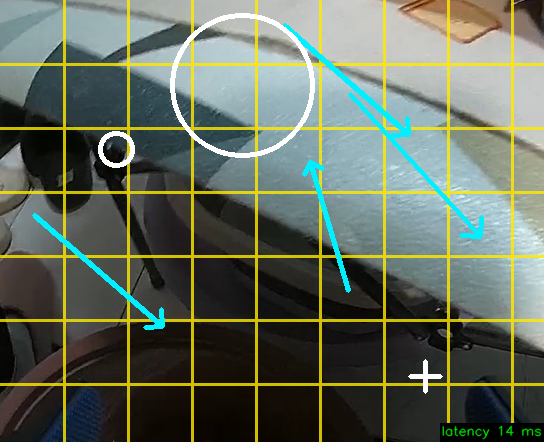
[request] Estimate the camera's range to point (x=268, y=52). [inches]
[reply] Approximately 6.8 inches
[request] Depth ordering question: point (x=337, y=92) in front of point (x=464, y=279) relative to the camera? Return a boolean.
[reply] False
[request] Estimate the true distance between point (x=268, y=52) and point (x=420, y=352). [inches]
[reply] Approximately 21.6 inches
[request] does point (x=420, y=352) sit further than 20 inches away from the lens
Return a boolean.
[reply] True
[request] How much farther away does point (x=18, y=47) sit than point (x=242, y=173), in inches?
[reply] Approximately 2.1 inches
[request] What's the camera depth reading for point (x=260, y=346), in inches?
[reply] Approximately 10.3 inches
